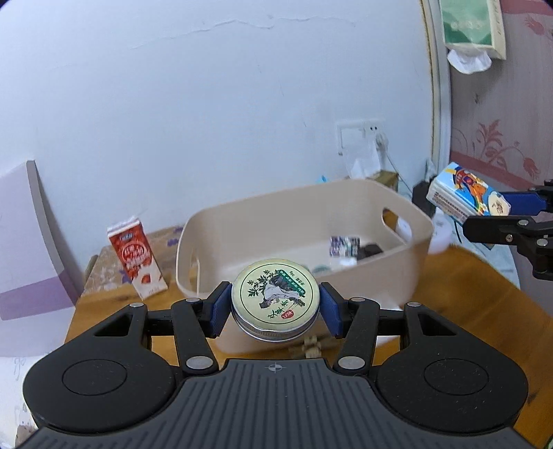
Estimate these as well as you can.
Compare the depth of the spot at pixel (391, 241) and the beige plastic bin @ (394, 273); which is closer to the camera? Answer in a sentence. (Use 'absent' if it's out of view.) Answer: Pretty sure it's the beige plastic bin @ (394, 273).
Do you see a red milk carton anywhere? Return a boolean. Answer: true
What is the depth value of the spot at pixel (259, 239)? No need to be exact. Answer in a sentence. Answer: I'd estimate 422 millimetres.
Please identify which of the spot at pixel (61, 279) and the wooden table @ (484, 287) is nearest the camera. Tell me briefly. (Use 'absent' if it's out of view.) Answer: Going with the wooden table @ (484, 287).
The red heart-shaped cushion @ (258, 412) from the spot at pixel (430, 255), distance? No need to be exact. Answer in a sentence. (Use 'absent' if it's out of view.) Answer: absent
